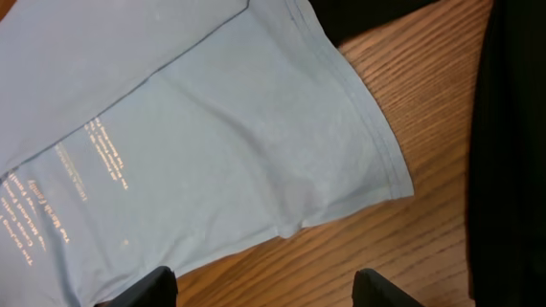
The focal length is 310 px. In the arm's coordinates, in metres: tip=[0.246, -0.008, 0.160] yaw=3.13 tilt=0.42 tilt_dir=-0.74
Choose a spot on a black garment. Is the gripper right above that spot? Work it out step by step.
Black garment: at (520, 173)
Spot straight below the gripper: (330, 183)
Offset right in the picture ≈ 0.123 m
Offset up in the picture ≈ 0.017 m
Picture right, in the arm's axes = (cos(yaw), sin(yaw)) = (cos(3.13), sin(3.13)) = (-1.000, 0.012)
Picture up, in the arm's axes = (-sin(yaw), cos(yaw)) = (-0.012, -1.000)
Move = offset right · picture right + offset up · picture up = 0.123 · (-1.000, 0.012) + 0.017 · (-0.012, -1.000) = (-0.123, -0.016) m
Target = tip + move = (0.246, -0.008) + (-0.123, -0.016) = (0.123, -0.024) m
Distance to move = √((-0.123)² + (-0.016)²) = 0.124 m
Lined up (within 0.02 m)? 0.124 ≥ 0.02, so no
